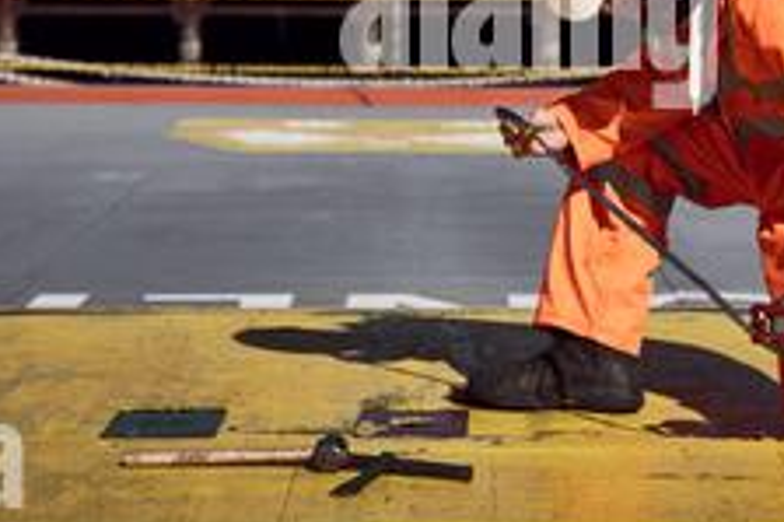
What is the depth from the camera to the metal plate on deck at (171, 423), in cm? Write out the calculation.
Edge pixels: (105, 425), (225, 423)
Actual size across the view ≈ 31.6 cm
Apparent size = √((225 − 105)² + (425 − 423)²) = 120 px
Focal length ≈ 1830 px
Distance = focal length × actual size ÷ apparent size = 1830 × 31.6 ÷ 120 = 481.9 cm
